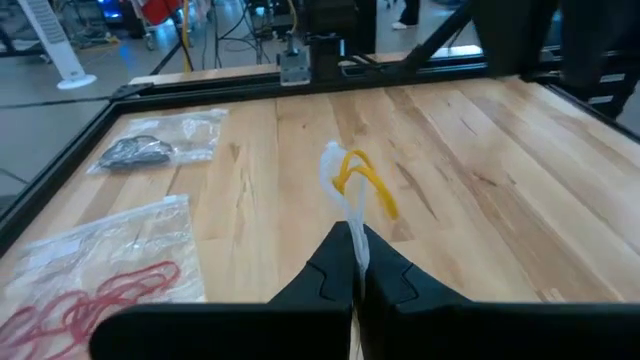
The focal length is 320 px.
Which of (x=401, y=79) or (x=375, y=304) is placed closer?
(x=375, y=304)

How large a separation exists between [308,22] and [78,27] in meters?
4.723

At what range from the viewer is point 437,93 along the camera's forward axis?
0.555m

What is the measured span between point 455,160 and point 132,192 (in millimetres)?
396

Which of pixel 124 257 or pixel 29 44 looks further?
pixel 29 44

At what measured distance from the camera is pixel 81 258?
30.9 centimetres

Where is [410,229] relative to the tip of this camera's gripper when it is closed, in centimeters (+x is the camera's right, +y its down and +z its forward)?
(7.5, 2.6, 20.6)

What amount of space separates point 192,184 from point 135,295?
154 mm

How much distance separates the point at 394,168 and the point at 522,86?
345mm

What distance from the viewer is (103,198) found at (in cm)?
38.2

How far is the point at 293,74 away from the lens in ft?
1.946

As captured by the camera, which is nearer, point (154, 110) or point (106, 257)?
point (106, 257)

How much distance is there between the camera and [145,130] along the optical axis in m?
0.506

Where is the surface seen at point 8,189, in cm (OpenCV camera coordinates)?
(-171.6, 3.3, 175.2)

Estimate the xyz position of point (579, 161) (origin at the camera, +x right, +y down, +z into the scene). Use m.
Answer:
(0.308, -0.026, 0.385)

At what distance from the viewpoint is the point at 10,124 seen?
2.403 metres

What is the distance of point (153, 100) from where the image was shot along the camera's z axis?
0.565 metres

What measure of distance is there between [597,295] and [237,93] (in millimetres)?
547

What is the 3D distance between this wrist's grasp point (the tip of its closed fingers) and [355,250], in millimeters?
27

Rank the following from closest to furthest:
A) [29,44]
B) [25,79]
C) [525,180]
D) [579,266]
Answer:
[579,266]
[525,180]
[25,79]
[29,44]

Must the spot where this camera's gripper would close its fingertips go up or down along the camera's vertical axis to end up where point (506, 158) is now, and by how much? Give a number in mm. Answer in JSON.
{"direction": "up", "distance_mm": 50}

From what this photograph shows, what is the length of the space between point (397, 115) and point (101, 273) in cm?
42.3

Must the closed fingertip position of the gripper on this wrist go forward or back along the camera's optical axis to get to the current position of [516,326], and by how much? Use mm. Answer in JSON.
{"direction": "back", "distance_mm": 74}

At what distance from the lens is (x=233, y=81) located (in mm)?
609

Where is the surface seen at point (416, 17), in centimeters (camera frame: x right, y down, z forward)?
(105.7, -187.4, 363.8)

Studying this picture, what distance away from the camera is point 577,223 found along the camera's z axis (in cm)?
30.9

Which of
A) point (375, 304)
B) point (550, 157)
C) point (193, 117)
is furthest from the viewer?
point (193, 117)
